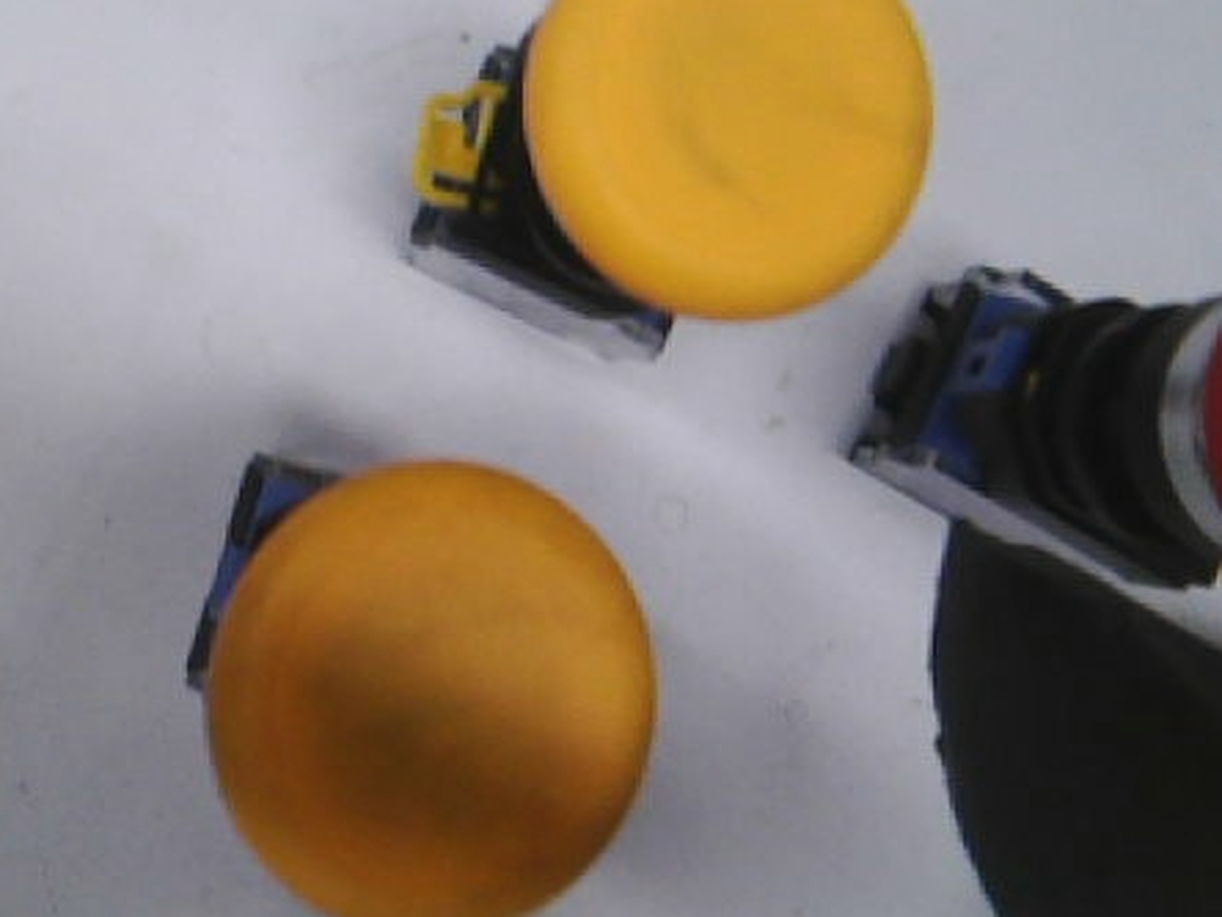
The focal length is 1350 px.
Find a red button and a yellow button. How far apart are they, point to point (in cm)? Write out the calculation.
Red button: pixel (1204, 433), depth ≈ 13.2 cm
Yellow button: pixel (427, 692), depth ≈ 11.3 cm
Difference across the image ≈ 7.7 cm
Depth difference = 13.2 - 11.3 = 1.9 cm
Distance = sqrt(difference across the image^2 + depth difference^2) = sqrt(7.7^2 + 1.9^2) = 7.9 cm
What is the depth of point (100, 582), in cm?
18.2
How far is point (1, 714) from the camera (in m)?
0.18
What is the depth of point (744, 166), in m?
0.12
